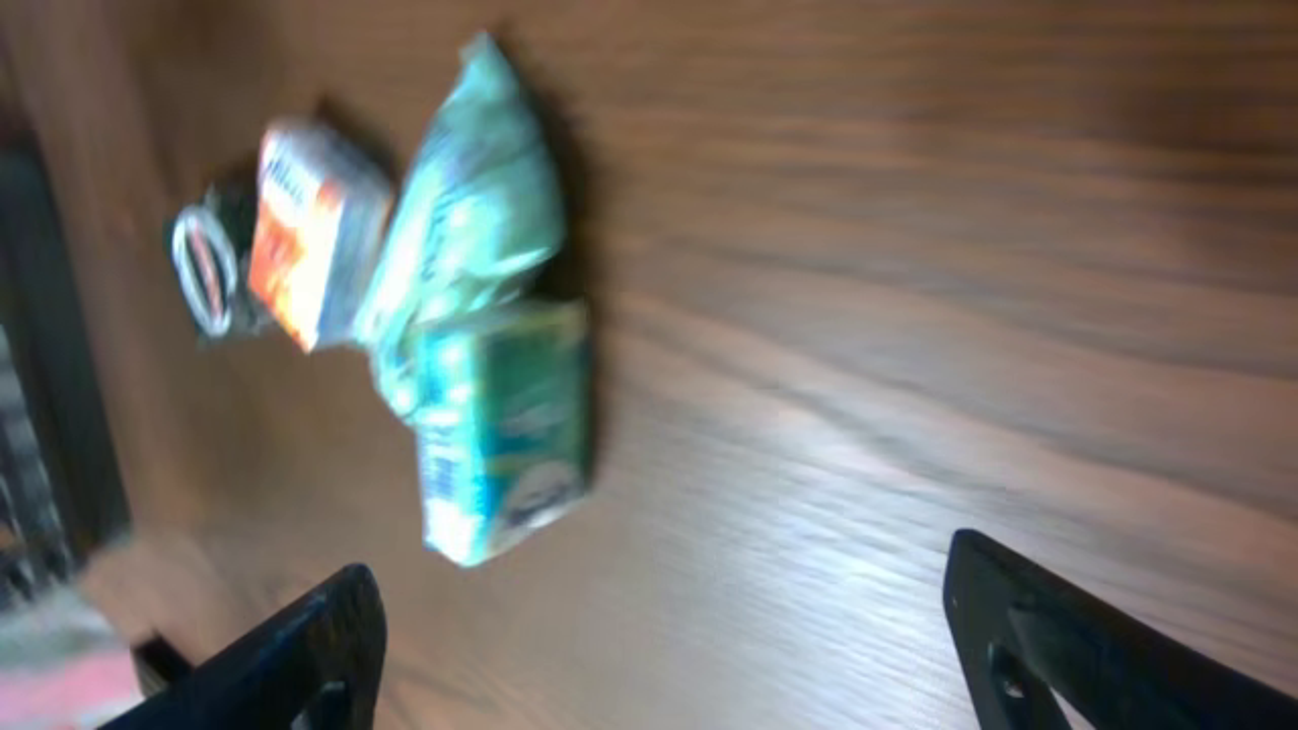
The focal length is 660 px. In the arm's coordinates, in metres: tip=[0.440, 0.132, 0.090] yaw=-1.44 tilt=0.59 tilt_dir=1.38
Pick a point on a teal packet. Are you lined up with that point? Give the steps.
Teal packet: pixel (501, 372)
Spot straight below the gripper: (843, 414)
Error right in the image ≈ -0.089 m
Error up in the image ≈ 0.007 m
Image right, in the arm's axes = (cos(yaw), sin(yaw)) = (cos(-1.44), sin(-1.44)) = (0.130, -0.991)
Image up, in the arm's axes = (-sin(yaw), cos(yaw)) = (0.991, 0.130)
Move = error right · image right + error up · image up = -0.089 · (0.130, -0.991) + 0.007 · (0.991, 0.130) = (-0.005, 0.089) m
New position = tip + move = (0.440, 0.132) + (-0.005, 0.089) = (0.435, 0.221) m
Distance to move = √((-0.005)² + 0.089²) = 0.089 m
Lined up (within 0.02 m)? 0.089 ≥ 0.02, so no
